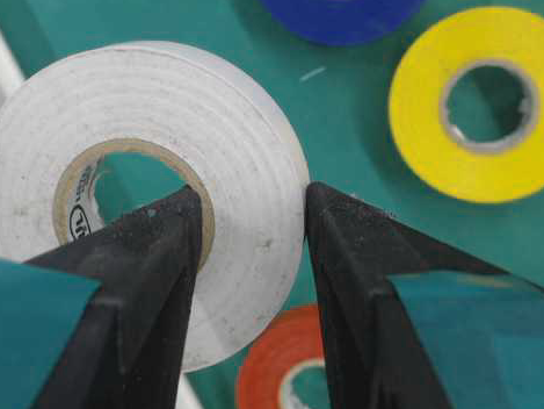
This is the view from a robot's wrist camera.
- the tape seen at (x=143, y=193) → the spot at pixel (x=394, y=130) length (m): 0.115
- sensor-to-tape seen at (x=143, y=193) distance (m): 0.332
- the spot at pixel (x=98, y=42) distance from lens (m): 0.321
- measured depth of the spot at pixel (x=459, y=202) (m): 0.312
